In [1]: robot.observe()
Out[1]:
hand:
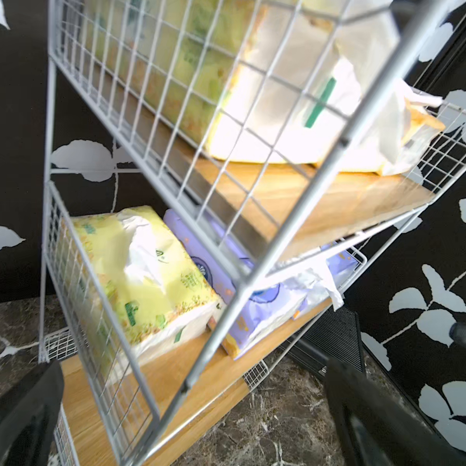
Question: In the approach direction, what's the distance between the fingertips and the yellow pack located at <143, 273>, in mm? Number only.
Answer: 91

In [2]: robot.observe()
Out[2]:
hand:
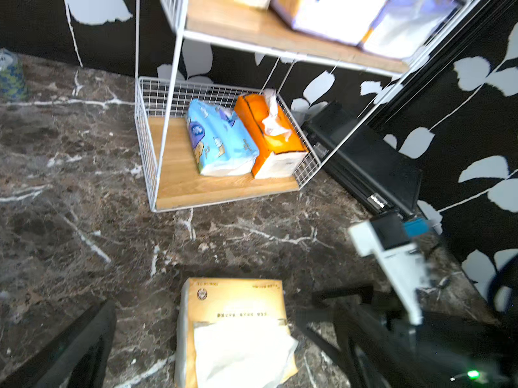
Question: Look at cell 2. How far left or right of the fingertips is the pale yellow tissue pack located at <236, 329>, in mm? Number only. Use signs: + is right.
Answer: 9

